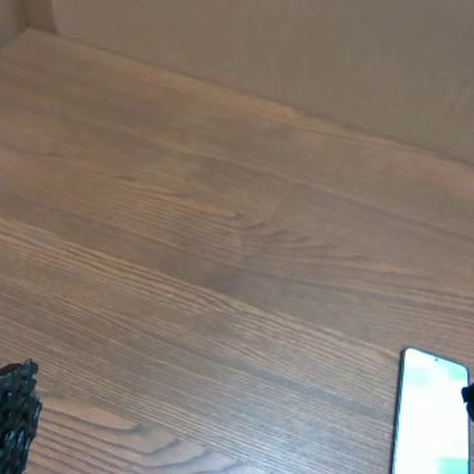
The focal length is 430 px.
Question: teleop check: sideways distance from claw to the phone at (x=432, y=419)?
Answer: The sideways correction needed to align the end effector with the phone at (x=432, y=419) is 8 in to the right.

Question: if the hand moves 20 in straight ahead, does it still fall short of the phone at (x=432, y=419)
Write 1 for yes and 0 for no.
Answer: 0

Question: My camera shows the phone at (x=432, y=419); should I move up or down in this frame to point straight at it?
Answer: For pointing at the phone at (x=432, y=419), the required shift in the wrist image is down.

